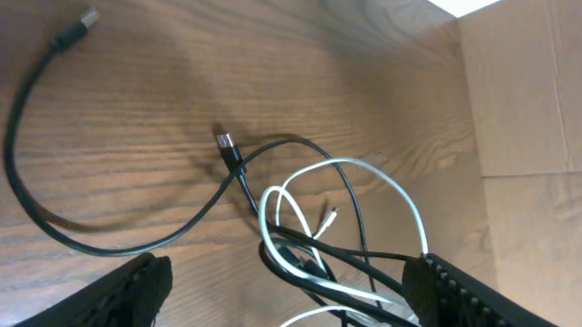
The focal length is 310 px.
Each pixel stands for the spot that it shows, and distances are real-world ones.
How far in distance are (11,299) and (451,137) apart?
714 millimetres

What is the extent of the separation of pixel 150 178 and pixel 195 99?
0.08 metres

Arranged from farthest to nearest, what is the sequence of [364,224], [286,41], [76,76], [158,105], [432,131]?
[432,131] → [364,224] → [286,41] → [158,105] → [76,76]

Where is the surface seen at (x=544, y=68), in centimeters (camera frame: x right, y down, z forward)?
(55.6, -20.9, 67.7)

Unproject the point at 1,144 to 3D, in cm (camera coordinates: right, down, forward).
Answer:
(-16.5, -1.1, 17.4)

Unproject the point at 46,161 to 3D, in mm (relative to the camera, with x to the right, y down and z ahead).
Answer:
(-150, -1, 188)

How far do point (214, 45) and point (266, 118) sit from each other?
3.25 inches

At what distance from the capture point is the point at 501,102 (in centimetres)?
74.0

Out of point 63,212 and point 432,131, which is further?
point 432,131

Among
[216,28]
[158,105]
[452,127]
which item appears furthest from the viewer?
[452,127]

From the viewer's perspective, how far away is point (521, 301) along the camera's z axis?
0.76m

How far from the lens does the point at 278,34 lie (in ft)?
1.10

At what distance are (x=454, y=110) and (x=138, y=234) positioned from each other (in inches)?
27.08

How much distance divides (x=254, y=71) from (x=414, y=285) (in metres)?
0.26

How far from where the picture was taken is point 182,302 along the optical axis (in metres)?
0.24

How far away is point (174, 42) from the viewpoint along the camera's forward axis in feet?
0.83

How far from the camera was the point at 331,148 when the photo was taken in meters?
0.38

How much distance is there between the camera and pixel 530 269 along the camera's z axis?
0.74 metres

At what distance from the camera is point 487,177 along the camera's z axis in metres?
0.78

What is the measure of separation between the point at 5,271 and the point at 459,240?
69.8 cm

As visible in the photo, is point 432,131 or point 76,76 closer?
point 76,76

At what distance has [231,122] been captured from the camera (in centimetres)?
28.3

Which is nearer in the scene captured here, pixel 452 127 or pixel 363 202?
pixel 363 202
